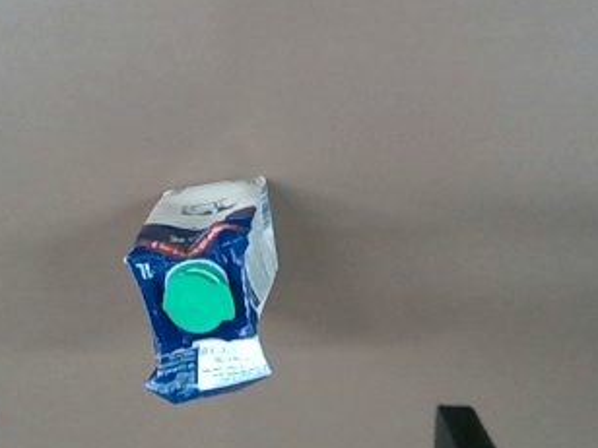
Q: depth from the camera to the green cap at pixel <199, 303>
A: 352 millimetres.
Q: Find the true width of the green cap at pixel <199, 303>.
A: 33 millimetres.
